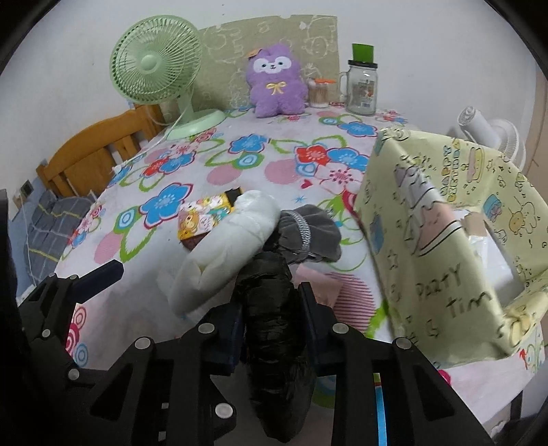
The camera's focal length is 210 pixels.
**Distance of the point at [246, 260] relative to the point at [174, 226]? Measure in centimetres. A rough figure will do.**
15 cm.

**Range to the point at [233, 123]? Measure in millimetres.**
444 mm.

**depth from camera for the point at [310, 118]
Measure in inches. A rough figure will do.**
16 in.

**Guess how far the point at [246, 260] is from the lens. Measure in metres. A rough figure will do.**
0.12 m.

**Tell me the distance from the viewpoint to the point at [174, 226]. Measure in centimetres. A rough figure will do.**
23 cm.

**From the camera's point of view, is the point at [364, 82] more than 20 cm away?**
Yes.

